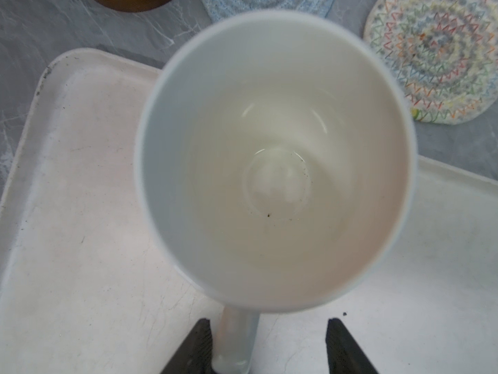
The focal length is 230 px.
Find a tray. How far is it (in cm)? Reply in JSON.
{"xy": [83, 311], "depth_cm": 17.0}
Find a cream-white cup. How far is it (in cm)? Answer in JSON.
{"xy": [263, 44], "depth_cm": 7.4}
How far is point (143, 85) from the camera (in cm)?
17.2
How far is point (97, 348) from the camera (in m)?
0.17
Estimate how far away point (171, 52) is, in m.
0.18
